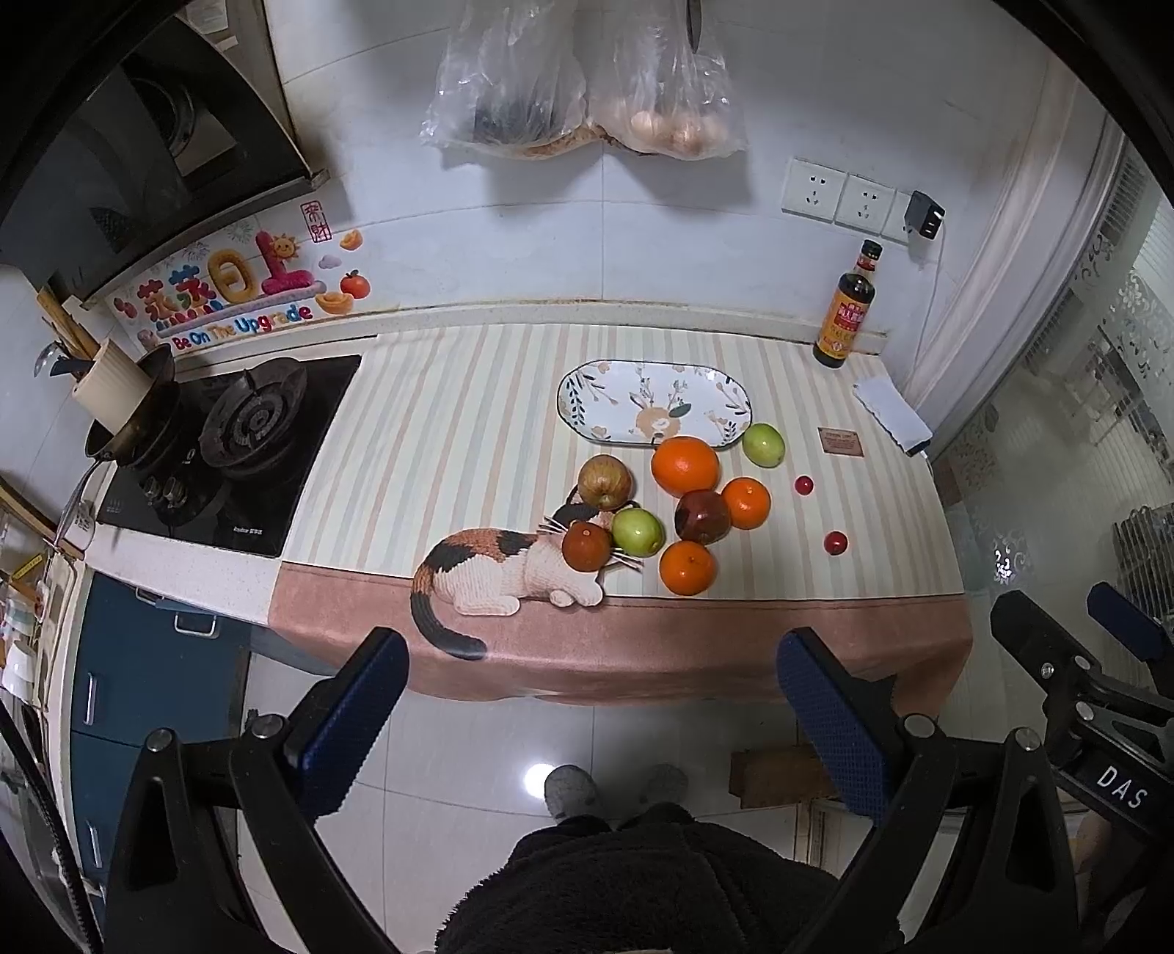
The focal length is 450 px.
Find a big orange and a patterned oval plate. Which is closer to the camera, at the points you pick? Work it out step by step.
Big orange: pixel (687, 465), depth: about 52.2 cm
Patterned oval plate: pixel (613, 402), depth: about 63.9 cm
Depths: 52.2 < 63.9
Closer to the camera: big orange
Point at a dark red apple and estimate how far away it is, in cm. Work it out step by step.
Position in the image: (703, 514)
Edge pixels: (674, 519), (730, 515)
Apparent span = sqrt((730 - 674)^2 + (519 - 515)^2) = 56 px
True span: about 6.4 cm
Distance = focal length * true span / apparent span = 450 * 6.4 / 56 = 51.4 cm
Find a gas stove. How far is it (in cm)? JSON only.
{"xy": [221, 472], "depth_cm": 58.0}
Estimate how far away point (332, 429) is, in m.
0.64
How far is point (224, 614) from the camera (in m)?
0.48
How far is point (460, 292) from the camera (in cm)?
69.6
